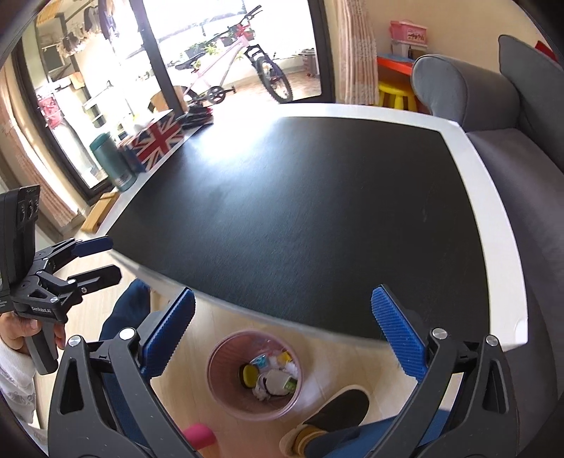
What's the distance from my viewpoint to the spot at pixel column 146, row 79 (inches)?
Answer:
76.5 inches
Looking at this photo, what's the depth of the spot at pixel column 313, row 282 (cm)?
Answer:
21.9 centimeters
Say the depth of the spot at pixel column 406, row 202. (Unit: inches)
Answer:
10.2 inches
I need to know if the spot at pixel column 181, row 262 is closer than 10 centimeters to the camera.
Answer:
no
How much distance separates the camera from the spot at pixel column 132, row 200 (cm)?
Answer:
39.5 centimeters
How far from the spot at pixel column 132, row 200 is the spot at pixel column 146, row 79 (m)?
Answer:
2.868 meters
